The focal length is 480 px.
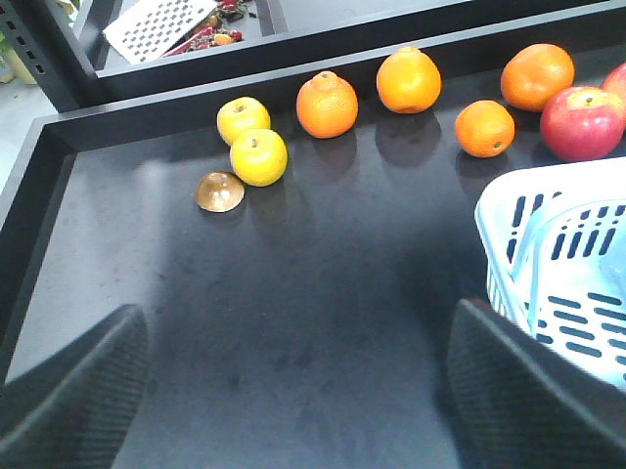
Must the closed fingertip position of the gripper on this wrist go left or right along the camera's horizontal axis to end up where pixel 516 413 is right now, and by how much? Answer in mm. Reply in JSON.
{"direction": "right", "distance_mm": 38}

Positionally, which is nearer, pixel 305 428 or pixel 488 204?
pixel 488 204

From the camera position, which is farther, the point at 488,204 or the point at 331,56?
the point at 331,56

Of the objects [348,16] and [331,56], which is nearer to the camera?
[331,56]

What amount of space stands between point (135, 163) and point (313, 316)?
1.355ft

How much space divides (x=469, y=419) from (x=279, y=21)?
989 mm

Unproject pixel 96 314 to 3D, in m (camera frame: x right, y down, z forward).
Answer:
(-0.257, 0.123, 0.606)

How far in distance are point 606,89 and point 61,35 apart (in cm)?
76.8

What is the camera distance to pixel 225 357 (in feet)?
1.769

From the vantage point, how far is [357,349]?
52.1cm

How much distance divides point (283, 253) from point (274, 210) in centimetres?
7.6

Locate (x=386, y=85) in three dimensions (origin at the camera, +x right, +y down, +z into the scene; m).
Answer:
(0.122, -0.188, 0.703)

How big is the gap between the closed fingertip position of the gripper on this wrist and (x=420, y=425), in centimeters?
40.1

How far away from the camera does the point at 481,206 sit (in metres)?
0.426

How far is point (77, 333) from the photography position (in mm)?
592

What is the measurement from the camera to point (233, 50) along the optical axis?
0.827 m

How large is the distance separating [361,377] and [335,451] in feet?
0.247

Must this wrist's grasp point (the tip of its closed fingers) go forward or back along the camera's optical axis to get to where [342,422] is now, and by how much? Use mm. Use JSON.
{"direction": "forward", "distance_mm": 357}

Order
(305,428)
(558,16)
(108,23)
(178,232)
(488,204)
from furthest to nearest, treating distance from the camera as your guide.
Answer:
1. (108,23)
2. (558,16)
3. (178,232)
4. (305,428)
5. (488,204)

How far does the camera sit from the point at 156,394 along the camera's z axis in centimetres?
52.6

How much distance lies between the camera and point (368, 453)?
1.497 ft

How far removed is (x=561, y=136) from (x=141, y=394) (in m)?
0.615

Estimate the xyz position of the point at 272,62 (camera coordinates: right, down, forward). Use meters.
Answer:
(-0.053, -0.269, 0.849)

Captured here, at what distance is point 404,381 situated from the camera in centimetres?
49.3

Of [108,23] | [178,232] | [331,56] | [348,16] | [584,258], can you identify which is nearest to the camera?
[584,258]

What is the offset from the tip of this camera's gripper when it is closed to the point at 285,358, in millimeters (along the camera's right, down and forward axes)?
(-19, 126, 407)

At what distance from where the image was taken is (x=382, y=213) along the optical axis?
634 millimetres
